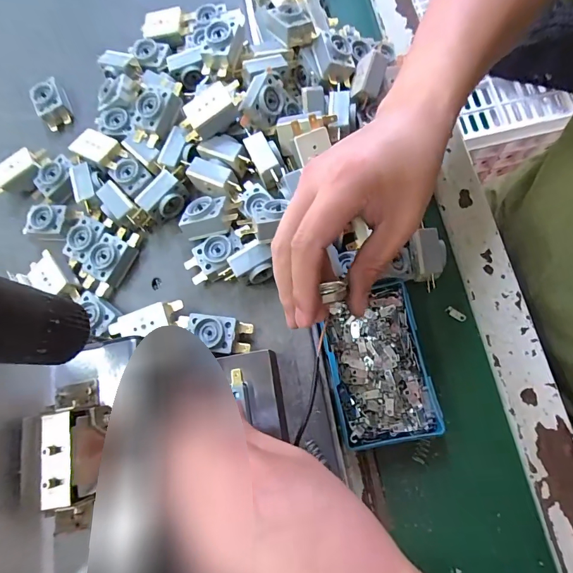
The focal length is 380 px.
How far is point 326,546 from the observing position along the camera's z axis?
0.150m

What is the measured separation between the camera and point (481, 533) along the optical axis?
0.267 metres

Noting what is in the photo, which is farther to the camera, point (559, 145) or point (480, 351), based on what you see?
point (559, 145)

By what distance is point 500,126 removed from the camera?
1.890 feet

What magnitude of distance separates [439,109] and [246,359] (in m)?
0.198

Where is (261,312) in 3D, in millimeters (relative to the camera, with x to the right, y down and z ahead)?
(-20, 20, 299)

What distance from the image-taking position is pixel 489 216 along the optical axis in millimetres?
321

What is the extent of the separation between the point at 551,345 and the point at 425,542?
18.7 cm

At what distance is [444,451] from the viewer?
11.19 inches

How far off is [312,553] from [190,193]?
0.278 m

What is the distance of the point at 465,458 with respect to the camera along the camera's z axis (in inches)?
11.07

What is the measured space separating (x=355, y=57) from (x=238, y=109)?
0.412 ft

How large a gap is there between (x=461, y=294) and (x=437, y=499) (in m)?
0.155

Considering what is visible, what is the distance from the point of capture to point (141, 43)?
1.156 ft

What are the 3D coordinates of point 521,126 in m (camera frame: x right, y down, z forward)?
(0.354, -0.242, 0.572)

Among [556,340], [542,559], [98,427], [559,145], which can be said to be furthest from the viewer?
[559,145]

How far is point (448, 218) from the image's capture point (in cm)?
32.7

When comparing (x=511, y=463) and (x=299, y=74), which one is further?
(x=299, y=74)

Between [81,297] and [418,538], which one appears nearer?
[418,538]

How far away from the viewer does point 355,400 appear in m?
0.288

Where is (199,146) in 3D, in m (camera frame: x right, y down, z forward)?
(-0.072, -0.116, 0.315)

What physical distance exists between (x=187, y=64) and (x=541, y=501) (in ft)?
1.459

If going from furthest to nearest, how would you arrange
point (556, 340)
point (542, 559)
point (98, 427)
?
point (556, 340)
point (542, 559)
point (98, 427)
